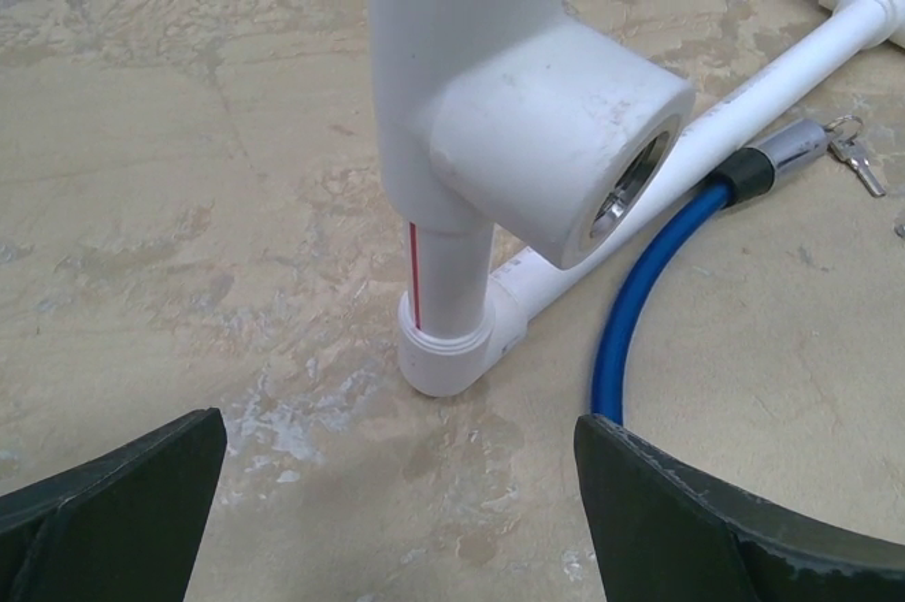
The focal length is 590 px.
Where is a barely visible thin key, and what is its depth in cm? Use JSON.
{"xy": [848, 151], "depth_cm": 31.0}
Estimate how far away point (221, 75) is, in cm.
33.2
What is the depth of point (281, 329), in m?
0.253
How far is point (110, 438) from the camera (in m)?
0.228
